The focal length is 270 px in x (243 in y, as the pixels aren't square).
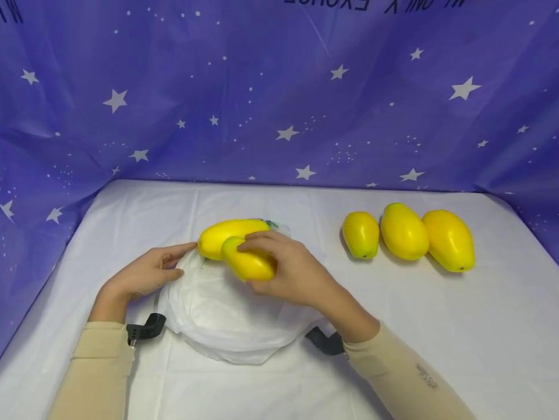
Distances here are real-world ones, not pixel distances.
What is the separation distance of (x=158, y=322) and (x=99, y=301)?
0.095 metres

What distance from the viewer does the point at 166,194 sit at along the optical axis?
0.632 metres

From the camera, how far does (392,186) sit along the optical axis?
2.325 feet

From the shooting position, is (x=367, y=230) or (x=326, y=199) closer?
(x=367, y=230)

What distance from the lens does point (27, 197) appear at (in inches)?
16.55

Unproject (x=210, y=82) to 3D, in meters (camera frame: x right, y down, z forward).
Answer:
(-0.124, -0.253, 0.481)

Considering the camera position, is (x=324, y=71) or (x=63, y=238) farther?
(x=63, y=238)

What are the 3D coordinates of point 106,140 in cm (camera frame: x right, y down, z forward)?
(-32.3, -14.4, 47.9)

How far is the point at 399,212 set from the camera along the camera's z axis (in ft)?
1.949

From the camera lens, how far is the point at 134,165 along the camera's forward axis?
62.8 cm

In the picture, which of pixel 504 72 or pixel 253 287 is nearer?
pixel 253 287

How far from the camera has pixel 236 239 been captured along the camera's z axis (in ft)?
1.439

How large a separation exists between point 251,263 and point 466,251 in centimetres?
41.3

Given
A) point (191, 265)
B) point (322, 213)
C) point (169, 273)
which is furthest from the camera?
point (322, 213)

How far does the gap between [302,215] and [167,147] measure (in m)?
0.352

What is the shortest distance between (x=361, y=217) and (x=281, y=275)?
283mm

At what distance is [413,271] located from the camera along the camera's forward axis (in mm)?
569

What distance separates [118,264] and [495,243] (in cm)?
78.7

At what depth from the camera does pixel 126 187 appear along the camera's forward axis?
2.059 feet

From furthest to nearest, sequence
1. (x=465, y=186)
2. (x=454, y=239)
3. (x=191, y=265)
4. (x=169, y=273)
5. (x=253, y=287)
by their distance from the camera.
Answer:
(x=465, y=186), (x=454, y=239), (x=191, y=265), (x=169, y=273), (x=253, y=287)

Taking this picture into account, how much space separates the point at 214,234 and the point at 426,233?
1.343 ft

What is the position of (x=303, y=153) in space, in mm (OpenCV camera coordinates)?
(51, -137, 601)

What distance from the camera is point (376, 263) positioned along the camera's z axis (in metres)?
0.573
